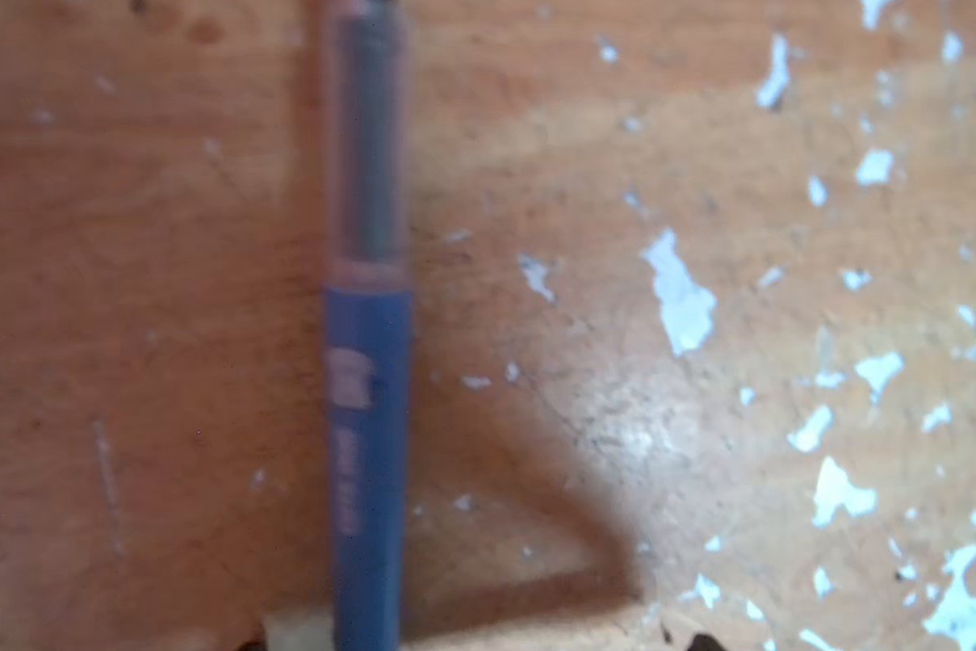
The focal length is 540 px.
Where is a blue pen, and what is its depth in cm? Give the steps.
Location: (368, 437)
Opposite edges: (325, 328), (411, 328)
Apparent span = 411 - 325 = 86 px
Actual span ≈ 1.2 cm
Distance = focal length * actual span / apparent span = 540 * 1.2 / 86 = 7.5 cm
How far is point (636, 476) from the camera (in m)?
0.098
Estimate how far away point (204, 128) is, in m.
0.070
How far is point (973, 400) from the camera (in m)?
0.108
